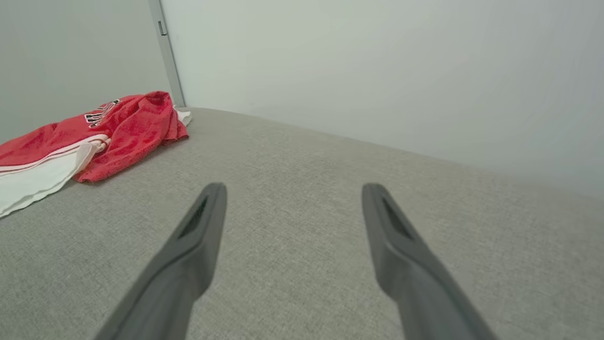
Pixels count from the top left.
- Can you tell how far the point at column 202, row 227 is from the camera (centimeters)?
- 8.5 cm.
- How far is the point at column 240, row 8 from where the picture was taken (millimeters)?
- 715 mm.
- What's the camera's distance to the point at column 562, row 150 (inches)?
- 18.6 in.
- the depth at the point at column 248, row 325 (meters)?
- 0.203 m.
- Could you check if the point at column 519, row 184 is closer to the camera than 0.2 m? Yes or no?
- No.
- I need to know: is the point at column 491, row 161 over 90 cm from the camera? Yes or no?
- No.
